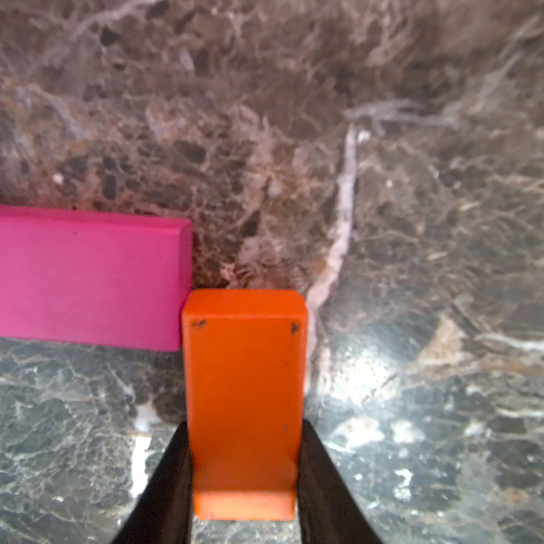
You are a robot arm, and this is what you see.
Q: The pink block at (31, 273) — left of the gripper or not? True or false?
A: true
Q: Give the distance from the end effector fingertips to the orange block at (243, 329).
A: 4 centimetres
